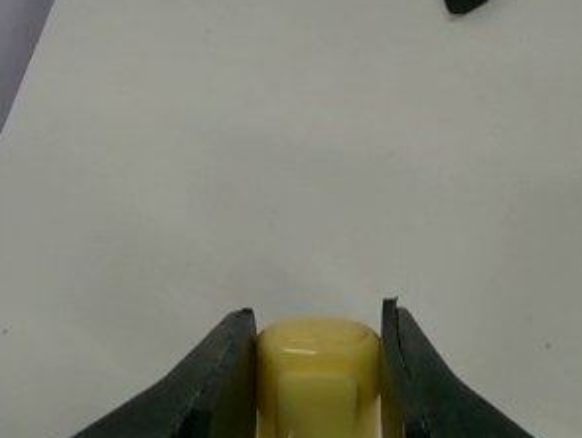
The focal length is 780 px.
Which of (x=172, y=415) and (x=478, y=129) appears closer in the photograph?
(x=172, y=415)

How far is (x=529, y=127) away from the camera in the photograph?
0.878 ft

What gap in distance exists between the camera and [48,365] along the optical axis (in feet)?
1.398

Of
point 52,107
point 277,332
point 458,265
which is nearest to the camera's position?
point 277,332

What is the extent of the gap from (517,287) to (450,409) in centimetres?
16.9

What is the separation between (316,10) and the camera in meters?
0.359

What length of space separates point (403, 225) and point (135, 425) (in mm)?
210

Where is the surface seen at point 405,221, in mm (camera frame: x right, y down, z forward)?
(43, 1, 292)

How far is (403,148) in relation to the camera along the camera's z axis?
0.303 metres

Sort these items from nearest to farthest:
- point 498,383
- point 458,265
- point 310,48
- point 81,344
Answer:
1. point 498,383
2. point 458,265
3. point 310,48
4. point 81,344

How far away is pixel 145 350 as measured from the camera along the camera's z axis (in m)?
0.376

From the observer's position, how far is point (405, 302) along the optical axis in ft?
0.928

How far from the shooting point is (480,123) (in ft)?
0.923

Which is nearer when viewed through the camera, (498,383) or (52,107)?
(498,383)

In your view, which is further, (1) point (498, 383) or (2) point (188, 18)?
(2) point (188, 18)

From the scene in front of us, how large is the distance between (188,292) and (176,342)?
0.023 metres

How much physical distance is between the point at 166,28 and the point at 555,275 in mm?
275

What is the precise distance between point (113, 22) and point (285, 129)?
183 mm

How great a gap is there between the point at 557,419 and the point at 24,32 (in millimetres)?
464

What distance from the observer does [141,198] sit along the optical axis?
0.411 metres

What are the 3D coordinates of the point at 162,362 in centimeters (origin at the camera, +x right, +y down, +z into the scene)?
(-5.9, 6.6, 36.5)

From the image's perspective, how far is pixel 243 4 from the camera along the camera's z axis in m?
0.398

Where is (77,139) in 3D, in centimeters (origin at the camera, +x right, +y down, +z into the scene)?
(-12.5, -4.7, 47.0)
